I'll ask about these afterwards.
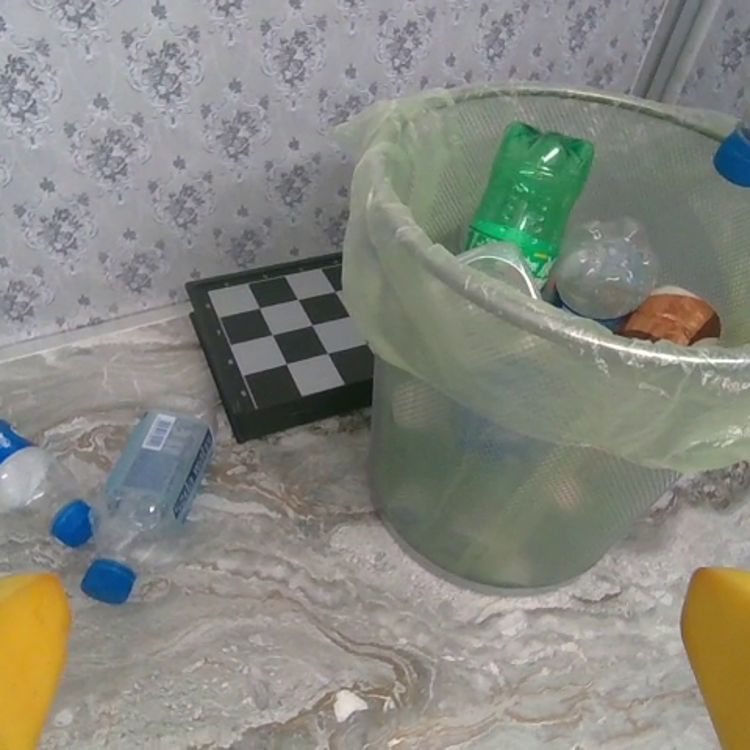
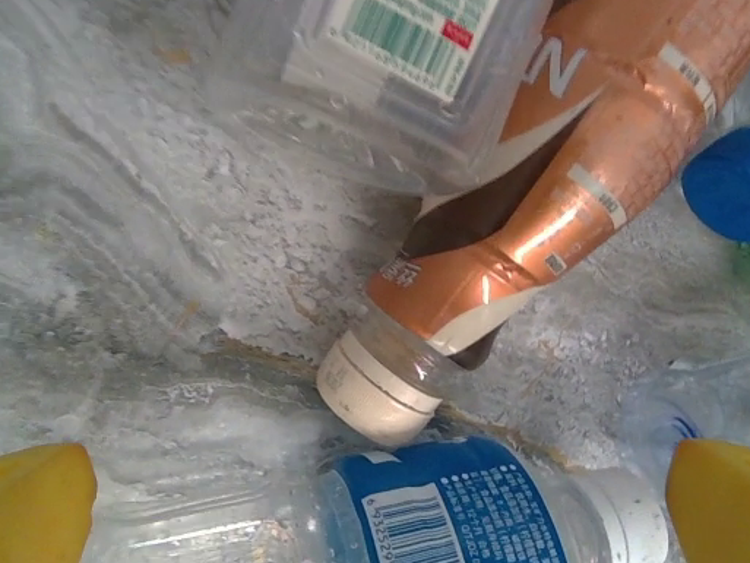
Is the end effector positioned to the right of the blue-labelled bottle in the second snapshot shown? No
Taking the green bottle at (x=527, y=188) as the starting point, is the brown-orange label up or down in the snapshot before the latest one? Down
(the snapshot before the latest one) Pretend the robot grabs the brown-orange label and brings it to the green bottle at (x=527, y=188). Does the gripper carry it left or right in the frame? Left
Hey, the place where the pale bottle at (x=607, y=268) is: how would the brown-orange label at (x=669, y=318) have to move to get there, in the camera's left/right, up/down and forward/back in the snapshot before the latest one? 46 mm left, 30 mm up, 13 mm back
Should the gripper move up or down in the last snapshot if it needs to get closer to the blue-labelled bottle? Down
